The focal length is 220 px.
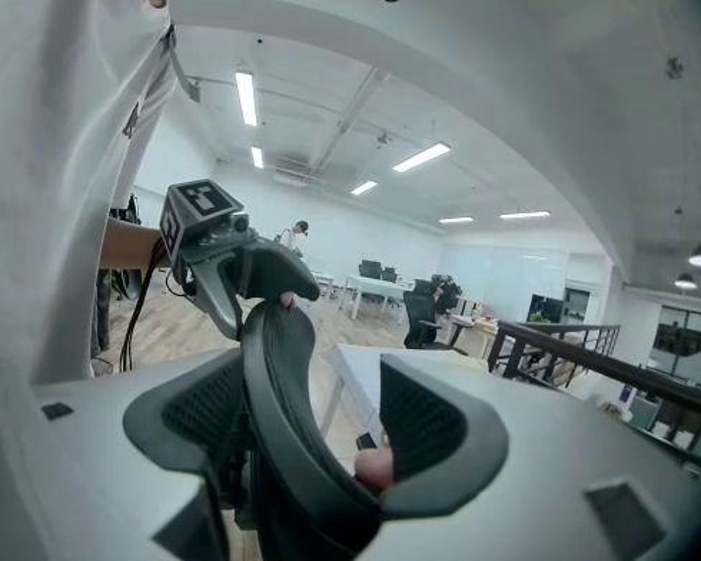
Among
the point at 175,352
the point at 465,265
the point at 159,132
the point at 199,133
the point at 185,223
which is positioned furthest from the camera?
the point at 465,265

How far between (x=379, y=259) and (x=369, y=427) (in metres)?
5.056

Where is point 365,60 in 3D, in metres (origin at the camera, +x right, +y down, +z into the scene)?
(0.127, -1.079, 0.766)

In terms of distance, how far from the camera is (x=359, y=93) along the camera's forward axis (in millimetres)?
2128

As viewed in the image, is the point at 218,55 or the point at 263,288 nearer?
the point at 263,288

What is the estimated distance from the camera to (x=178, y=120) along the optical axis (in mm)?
2250

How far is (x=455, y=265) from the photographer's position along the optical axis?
5.894 meters

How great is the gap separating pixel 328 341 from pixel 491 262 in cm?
468.0

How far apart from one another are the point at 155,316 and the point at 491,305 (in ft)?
20.942

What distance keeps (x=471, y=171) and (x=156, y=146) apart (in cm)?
559.0

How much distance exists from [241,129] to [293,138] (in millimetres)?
1090

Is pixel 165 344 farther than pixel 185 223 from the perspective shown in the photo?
Yes

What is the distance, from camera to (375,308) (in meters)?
5.151

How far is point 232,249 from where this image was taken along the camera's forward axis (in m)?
0.213

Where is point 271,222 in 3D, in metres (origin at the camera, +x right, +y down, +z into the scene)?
(-1.903, -1.388, 4.834)

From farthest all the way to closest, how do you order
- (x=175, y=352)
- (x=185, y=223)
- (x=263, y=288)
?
(x=175, y=352), (x=263, y=288), (x=185, y=223)

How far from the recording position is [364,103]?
2.333 meters

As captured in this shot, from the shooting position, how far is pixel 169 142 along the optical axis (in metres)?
2.297

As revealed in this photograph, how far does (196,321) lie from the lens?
2004 mm

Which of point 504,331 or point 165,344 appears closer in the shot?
point 504,331

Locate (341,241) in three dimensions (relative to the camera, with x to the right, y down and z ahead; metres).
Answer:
(-0.217, -0.968, 5.278)

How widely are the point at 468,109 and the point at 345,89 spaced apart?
2.001 m

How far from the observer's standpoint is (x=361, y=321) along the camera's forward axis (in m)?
3.926
